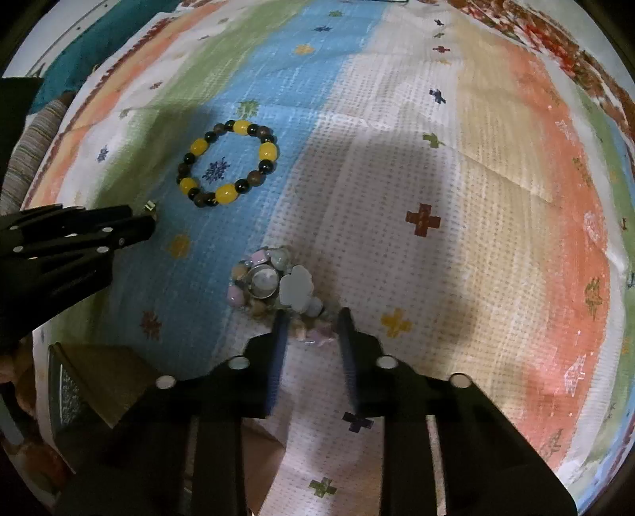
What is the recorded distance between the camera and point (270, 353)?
0.279 feet

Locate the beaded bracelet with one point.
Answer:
(228, 165)

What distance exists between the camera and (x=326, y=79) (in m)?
0.160

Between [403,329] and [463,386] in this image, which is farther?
[403,329]

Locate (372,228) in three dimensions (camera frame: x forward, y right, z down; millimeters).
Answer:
(130, 30, -17)

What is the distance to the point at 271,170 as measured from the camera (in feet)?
0.472

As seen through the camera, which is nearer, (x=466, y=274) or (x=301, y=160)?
(x=466, y=274)

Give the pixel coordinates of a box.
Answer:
(103, 377)

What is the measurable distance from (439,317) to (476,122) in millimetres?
155

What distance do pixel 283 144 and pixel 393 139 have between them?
0.241ft

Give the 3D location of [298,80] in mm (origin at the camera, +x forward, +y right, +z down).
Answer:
(163, -15, -149)

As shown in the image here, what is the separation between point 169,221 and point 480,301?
0.207 meters

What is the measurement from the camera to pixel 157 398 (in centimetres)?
5.7

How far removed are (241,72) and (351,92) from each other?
0.120 m

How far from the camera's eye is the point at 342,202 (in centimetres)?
13.5

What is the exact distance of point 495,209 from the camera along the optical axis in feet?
0.406

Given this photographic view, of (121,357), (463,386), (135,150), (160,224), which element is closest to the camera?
(463,386)

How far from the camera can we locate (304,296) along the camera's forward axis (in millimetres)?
119

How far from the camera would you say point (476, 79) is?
0.155m
